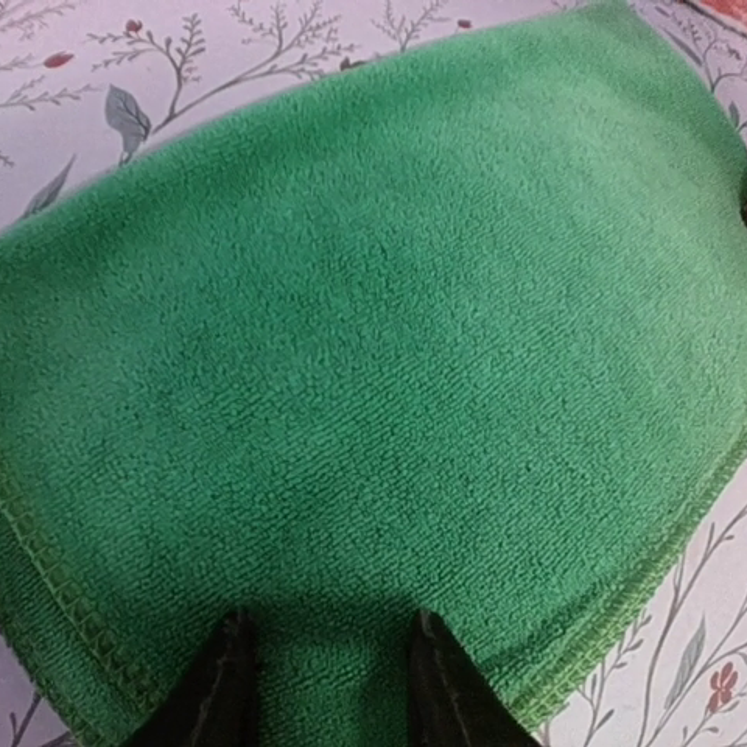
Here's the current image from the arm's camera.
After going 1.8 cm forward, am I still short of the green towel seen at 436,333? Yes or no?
Yes.

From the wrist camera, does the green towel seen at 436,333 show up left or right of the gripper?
Right.

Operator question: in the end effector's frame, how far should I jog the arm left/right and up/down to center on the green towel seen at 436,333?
2.2 cm right, 4.6 cm up.

